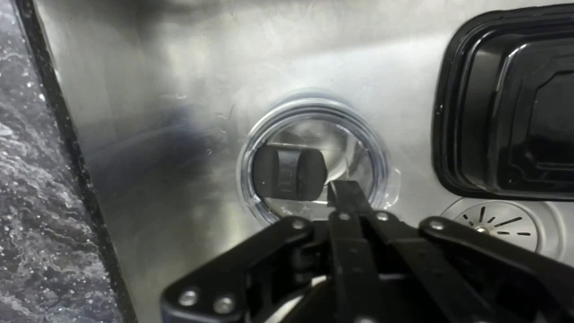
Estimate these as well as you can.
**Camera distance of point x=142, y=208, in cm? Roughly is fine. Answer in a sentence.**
The camera is separated from point x=142, y=208 by 23 cm.

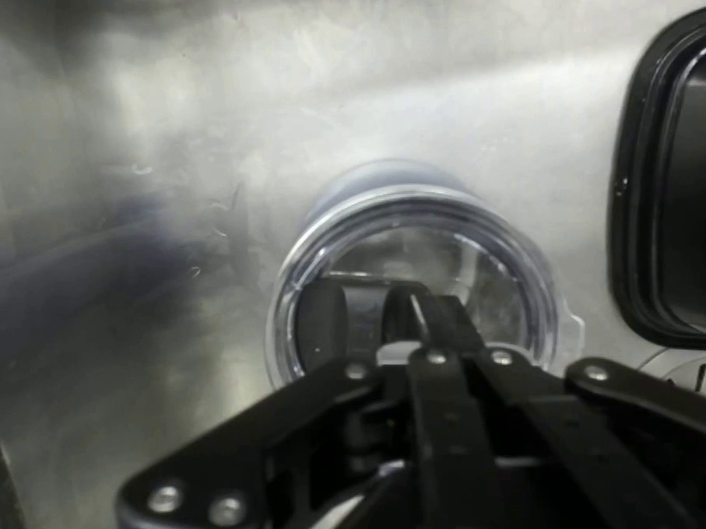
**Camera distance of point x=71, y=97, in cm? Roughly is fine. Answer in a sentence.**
The camera is separated from point x=71, y=97 by 24 cm.

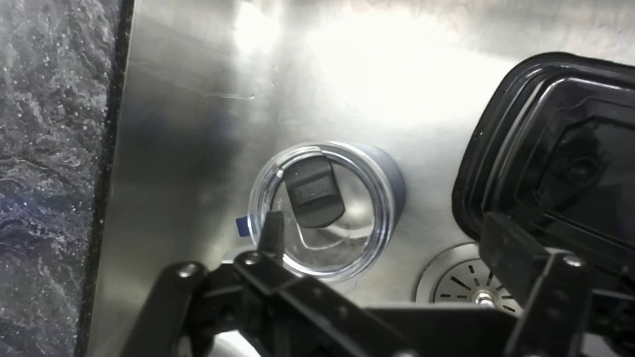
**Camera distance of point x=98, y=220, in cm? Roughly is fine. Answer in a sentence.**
The camera is separated from point x=98, y=220 by 25 cm.

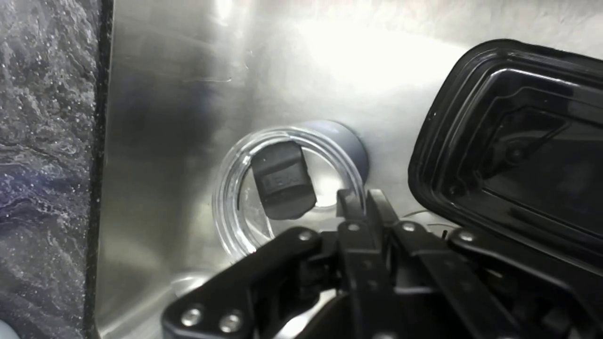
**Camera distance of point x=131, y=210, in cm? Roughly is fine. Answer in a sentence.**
The camera is separated from point x=131, y=210 by 32 cm.

